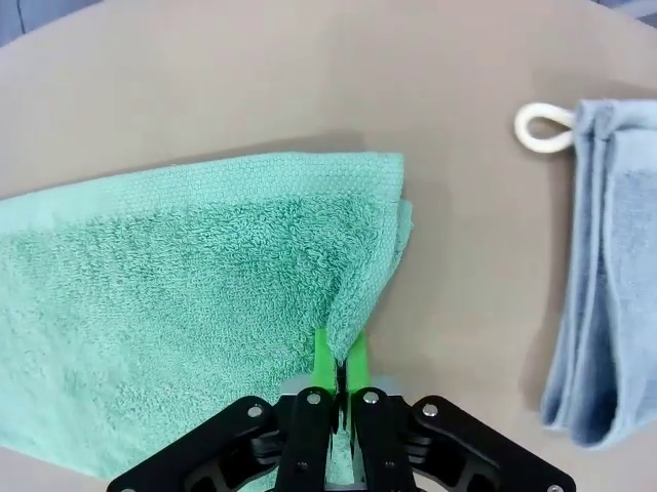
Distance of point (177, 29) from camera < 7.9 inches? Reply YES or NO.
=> YES
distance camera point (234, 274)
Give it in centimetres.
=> 13.9 centimetres
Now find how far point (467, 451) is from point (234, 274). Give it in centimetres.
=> 10.2 centimetres
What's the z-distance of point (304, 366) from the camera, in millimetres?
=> 145 millimetres
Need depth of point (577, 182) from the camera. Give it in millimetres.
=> 129 millimetres
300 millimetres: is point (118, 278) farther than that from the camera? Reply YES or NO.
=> NO
